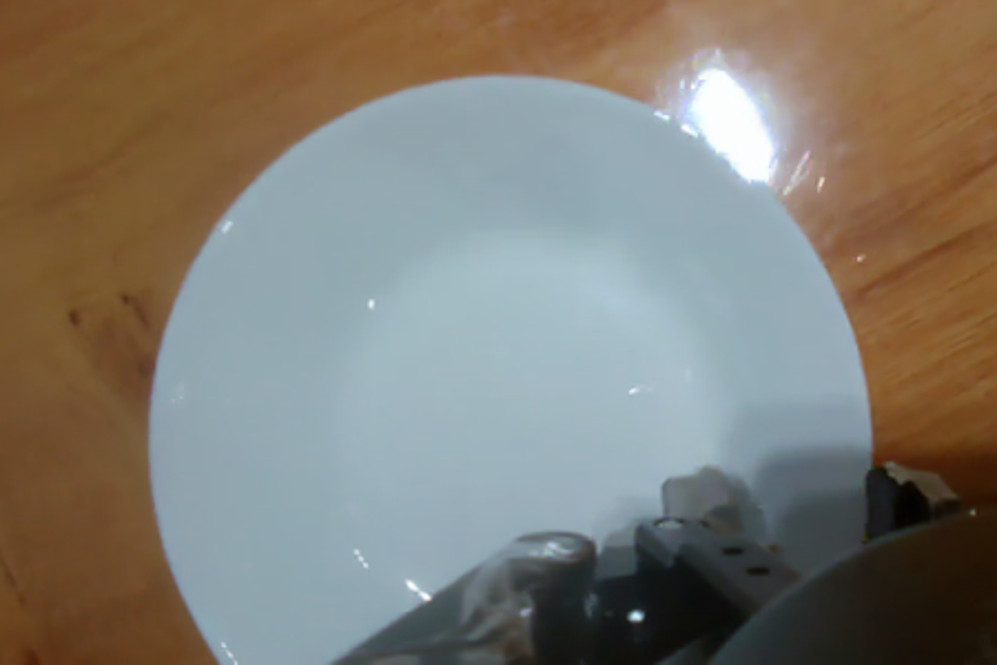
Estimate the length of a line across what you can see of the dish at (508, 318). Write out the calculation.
True size ≈ 19.8 cm
Opposite edges: (152, 417), (832, 285)
Size in the image = √((832 − 152)² + (417 − 285)²) = 693 px
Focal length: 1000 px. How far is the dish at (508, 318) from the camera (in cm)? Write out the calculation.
Distance = focal length × true size / size in the image = 1000 × 19.8 / 693 = 28.6 cm
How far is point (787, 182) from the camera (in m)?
0.306
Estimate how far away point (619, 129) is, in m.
0.282
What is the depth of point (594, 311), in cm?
30.7
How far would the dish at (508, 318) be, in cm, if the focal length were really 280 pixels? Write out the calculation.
Distance = focal length × true size / size in the image = 280 × 19.8 / 693 = 8.0 cm
